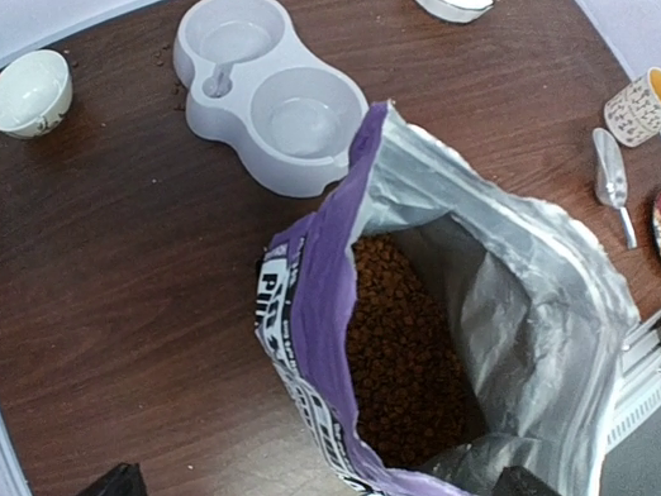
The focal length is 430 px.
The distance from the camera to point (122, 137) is 46.3 cm.
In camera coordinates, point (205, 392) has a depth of 40.6 cm.
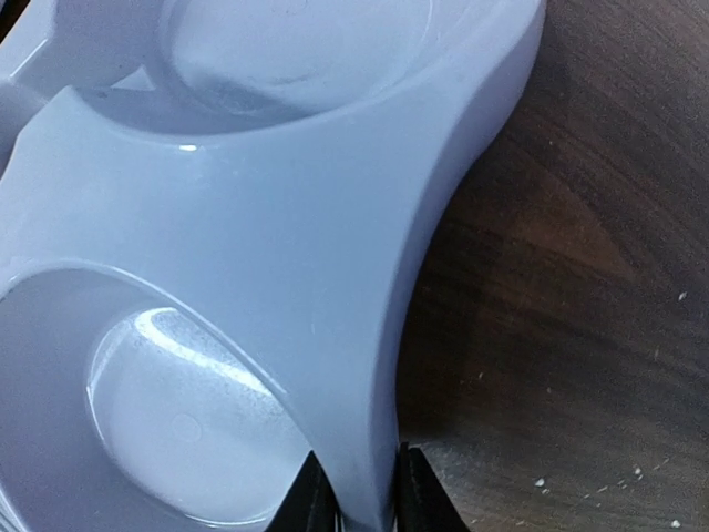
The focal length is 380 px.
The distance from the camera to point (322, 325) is 6.2 cm.
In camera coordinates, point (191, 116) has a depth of 10.7 cm.
